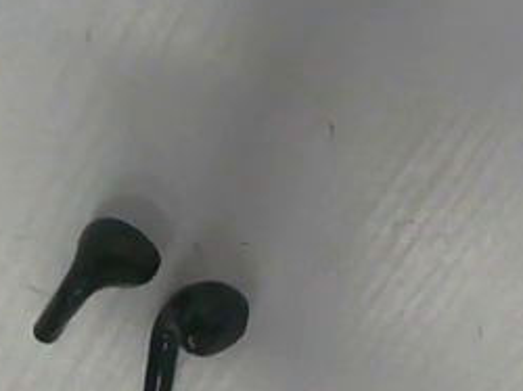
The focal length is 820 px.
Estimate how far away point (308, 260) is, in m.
0.166
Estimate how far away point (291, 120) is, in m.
0.156
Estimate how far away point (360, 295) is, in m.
0.168
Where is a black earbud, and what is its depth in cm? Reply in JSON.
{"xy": [206, 318], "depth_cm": 16.5}
